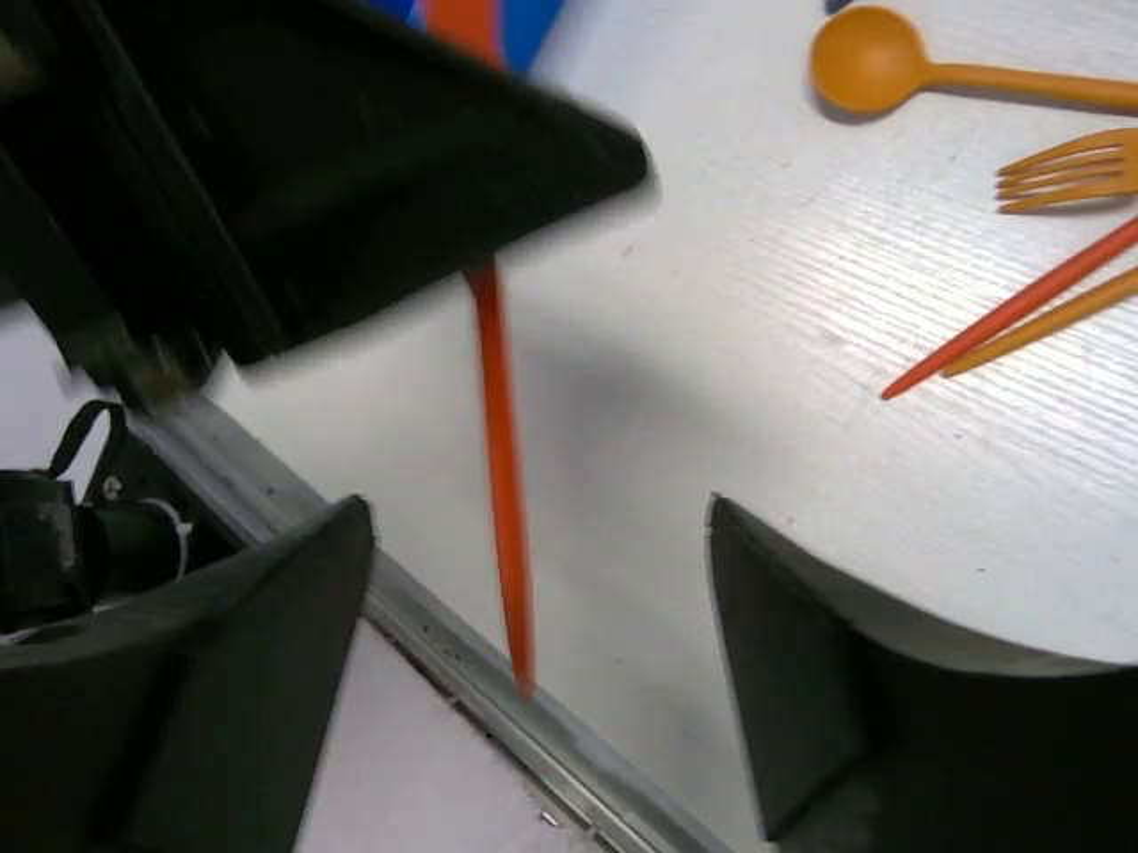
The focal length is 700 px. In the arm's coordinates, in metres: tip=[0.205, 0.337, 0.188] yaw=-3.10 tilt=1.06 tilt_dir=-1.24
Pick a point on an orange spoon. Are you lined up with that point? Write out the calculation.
Orange spoon: pixel (872, 66)
Spot straight below the gripper: (733, 514)
Gap right in the picture ≈ 0.063 m
Gap up in the picture ≈ 0.182 m
Picture right, in the arm's axes = (cos(yaw), sin(yaw)) = (cos(-3.10), sin(-3.10)) = (-0.999, -0.042)
Picture up, in the arm's axes = (-sin(yaw), cos(yaw)) = (0.042, -0.999)
Move = gap right * picture right + gap up * picture up = 0.063 * (-0.999, -0.042) + 0.182 * (0.042, -0.999) = (-0.055, -0.184) m
Target = tip + move = (0.205, 0.337) + (-0.055, -0.184) = (0.150, 0.153) m
Distance to move = sqrt((-0.055)^2 + (-0.184)^2) = 0.192 m
Lined up (within 0.02 m)? 0.192 >= 0.02, so no
